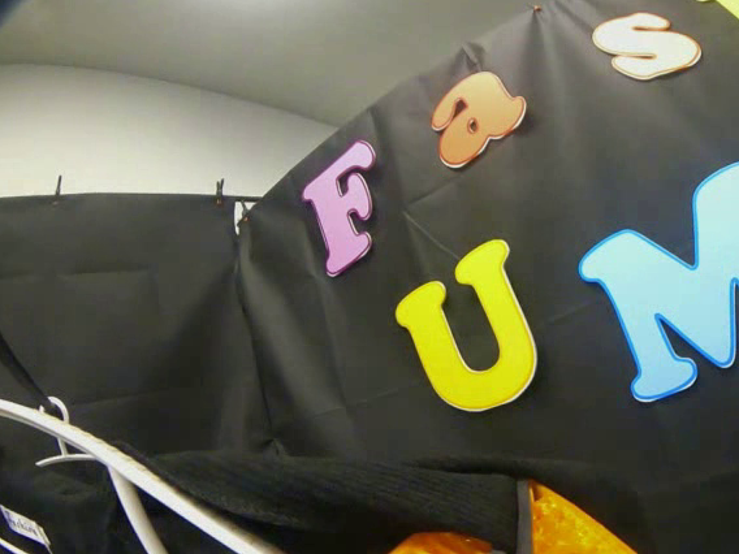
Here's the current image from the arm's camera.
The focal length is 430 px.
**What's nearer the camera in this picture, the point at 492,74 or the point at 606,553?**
The point at 606,553, by the look of it.

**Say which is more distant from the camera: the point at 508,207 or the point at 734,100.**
I'd go with the point at 508,207.

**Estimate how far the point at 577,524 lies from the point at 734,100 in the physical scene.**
I get 75.3 centimetres.

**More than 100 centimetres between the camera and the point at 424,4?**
yes

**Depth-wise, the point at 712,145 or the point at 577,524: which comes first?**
The point at 577,524 is in front.

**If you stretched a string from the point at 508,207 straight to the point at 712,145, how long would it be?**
Close to 39.7 centimetres.

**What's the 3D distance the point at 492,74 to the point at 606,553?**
Somewhere around 100.6 centimetres.

